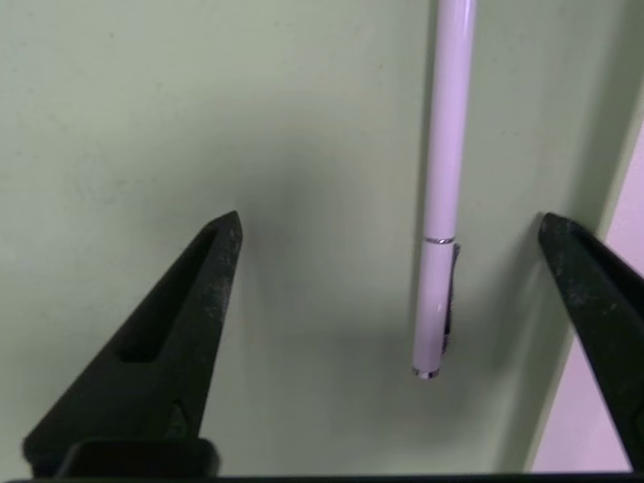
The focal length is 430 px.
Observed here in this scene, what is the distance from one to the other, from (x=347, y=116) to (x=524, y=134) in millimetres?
46

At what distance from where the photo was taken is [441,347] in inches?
5.27

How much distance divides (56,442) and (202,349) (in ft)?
0.10

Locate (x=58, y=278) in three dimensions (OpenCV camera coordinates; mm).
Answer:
(-86, 12, 149)

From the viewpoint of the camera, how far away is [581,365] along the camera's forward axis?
0.14m

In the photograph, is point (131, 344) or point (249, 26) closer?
point (131, 344)

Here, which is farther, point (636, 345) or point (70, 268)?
point (70, 268)

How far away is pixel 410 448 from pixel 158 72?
6.01 inches

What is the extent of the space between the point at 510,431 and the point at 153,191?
0.15m

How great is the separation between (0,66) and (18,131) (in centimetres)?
1.7

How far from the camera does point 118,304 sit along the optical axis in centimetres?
15.1

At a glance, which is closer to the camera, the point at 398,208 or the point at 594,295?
the point at 594,295

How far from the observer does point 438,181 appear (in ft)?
0.36

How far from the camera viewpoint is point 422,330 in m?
0.13

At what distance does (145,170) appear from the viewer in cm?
12.8

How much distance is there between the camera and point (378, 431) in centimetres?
16.1

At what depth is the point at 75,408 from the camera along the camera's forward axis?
6.8 cm

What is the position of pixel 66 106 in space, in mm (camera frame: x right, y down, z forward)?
(-69, -37, 123)

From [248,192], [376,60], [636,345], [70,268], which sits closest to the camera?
[636,345]

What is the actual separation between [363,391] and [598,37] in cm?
12.7

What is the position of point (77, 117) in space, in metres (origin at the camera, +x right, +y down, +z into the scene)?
(-0.066, -0.034, 0.124)

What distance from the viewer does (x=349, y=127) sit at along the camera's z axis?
0.11 m

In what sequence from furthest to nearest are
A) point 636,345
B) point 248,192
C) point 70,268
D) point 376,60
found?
point 70,268
point 248,192
point 376,60
point 636,345
